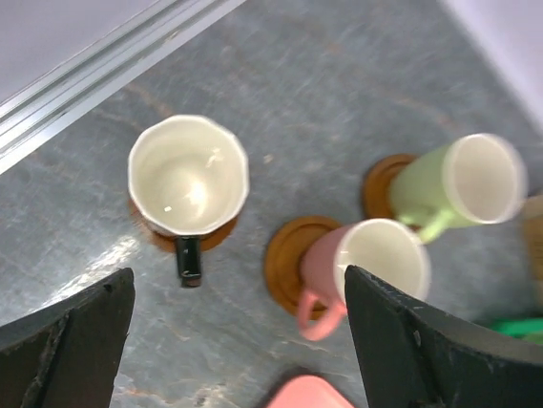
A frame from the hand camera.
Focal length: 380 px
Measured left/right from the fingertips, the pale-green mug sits 9in right.
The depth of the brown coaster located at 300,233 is 15in.
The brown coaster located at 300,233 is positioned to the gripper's right.
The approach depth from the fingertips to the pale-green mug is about 8in.
